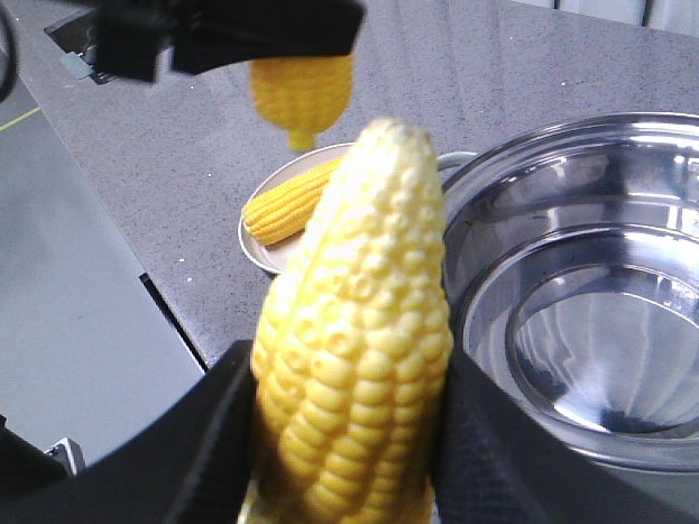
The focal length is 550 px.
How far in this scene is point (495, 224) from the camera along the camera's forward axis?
0.398 meters

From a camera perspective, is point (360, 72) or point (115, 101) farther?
point (115, 101)

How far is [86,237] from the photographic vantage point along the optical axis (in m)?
2.007

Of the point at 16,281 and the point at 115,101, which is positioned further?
the point at 16,281

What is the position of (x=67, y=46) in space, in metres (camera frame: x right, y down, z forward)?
(-0.549, -0.421, 1.069)

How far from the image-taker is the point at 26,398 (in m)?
1.500

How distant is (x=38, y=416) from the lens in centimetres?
145.3

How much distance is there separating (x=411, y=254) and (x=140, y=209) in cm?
69.4

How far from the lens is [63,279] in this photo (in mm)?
1870

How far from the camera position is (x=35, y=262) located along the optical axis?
6.479ft

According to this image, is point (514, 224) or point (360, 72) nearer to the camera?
point (514, 224)

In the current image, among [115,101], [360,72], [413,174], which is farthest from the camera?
[115,101]

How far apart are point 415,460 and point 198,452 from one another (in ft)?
0.140

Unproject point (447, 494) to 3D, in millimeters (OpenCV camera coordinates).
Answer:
(18, 42, 102)

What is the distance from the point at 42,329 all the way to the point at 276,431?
186.2cm

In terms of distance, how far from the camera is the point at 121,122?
92.9 centimetres

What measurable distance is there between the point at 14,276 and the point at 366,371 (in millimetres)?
2170

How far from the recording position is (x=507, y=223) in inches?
15.85

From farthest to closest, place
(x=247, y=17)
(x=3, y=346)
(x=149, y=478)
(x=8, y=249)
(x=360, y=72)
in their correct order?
(x=8, y=249), (x=3, y=346), (x=360, y=72), (x=247, y=17), (x=149, y=478)

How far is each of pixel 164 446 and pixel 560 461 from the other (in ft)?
0.174

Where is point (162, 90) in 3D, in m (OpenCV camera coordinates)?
(-0.330, -0.303, 0.968)

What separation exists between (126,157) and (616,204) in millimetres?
697

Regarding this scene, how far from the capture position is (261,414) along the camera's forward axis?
0.100 m
